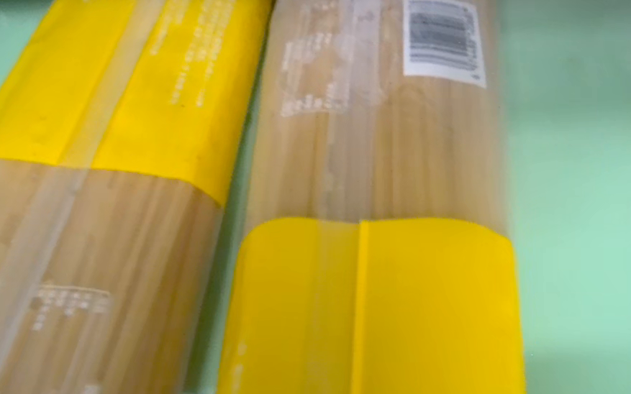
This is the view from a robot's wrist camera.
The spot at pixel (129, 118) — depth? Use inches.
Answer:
6.0in
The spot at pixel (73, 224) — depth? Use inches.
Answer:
5.3in
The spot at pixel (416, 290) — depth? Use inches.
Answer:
4.0in
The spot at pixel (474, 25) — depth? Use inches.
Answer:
6.3in
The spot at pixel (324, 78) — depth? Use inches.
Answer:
5.6in
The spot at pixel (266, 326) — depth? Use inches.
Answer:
3.9in
